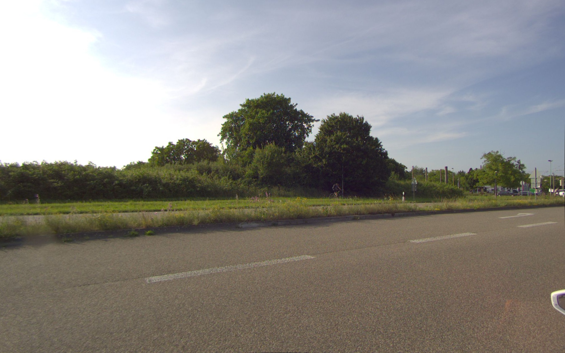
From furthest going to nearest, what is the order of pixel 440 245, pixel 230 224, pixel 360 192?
1. pixel 360 192
2. pixel 230 224
3. pixel 440 245

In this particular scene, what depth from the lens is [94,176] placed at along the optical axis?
23446 mm

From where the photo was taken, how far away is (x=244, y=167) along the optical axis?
37004 millimetres

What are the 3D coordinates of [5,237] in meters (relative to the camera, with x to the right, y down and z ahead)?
(-5.98, 1.21, 6.21)

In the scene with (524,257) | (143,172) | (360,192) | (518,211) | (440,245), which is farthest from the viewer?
(360,192)

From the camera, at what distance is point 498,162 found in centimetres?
5457

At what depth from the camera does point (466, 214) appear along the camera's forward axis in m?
12.8

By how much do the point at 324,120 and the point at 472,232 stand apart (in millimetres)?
31178

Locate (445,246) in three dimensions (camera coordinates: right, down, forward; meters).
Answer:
(3.62, 1.47, 6.52)

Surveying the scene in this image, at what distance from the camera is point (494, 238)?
295 inches

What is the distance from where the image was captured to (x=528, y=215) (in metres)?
12.7

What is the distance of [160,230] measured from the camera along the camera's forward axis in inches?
305

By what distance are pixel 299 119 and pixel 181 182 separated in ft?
85.4

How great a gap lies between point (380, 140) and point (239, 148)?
22.8m

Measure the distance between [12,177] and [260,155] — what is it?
72.3 feet

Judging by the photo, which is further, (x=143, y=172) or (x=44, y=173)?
(x=143, y=172)

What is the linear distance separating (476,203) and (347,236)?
12.9 m

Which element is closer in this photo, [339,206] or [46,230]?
[46,230]

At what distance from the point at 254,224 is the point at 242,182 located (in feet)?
78.9

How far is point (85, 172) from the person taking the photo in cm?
2443

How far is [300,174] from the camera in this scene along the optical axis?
34764 millimetres

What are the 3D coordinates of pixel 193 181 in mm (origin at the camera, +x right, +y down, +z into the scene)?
(-8665, 292, 27613)
